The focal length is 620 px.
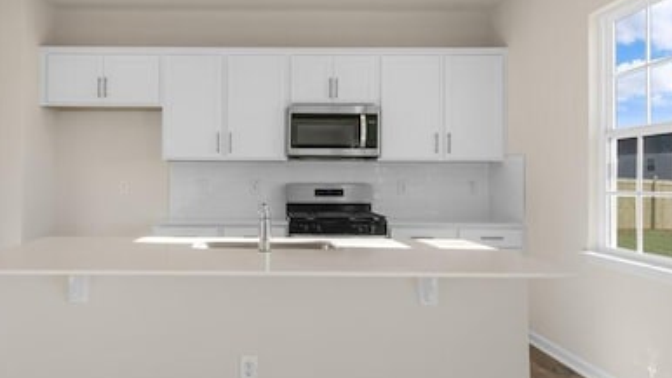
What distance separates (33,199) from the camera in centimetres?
448

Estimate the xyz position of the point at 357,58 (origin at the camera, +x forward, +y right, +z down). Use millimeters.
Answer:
(4994, 156, -1031)

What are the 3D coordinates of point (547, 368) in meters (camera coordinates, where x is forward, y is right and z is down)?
(3.96, 1.27, 1.10)

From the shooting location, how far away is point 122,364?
237cm

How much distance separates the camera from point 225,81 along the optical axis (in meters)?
4.84

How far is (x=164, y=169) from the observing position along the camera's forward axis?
5088 mm

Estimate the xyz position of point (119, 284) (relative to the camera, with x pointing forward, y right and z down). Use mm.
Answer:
(2365, -859, 379)

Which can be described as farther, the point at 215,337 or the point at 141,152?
the point at 141,152

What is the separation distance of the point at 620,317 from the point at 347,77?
2.57m

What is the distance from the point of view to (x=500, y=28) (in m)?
5.25

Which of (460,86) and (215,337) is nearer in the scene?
(215,337)

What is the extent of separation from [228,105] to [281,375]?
2.84m

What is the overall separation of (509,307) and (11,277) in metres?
1.97

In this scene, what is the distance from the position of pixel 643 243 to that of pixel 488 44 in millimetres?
2467

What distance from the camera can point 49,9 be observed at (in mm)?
4855

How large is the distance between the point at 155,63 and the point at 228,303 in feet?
9.58

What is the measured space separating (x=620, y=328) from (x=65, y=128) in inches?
167

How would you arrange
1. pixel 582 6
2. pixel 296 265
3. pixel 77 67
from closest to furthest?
pixel 296 265 < pixel 582 6 < pixel 77 67

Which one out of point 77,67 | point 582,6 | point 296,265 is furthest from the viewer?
point 77,67

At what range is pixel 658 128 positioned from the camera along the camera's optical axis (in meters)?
3.34

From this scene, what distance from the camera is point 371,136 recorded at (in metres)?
4.91

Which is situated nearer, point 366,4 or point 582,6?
point 582,6

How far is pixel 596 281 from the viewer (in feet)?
12.3
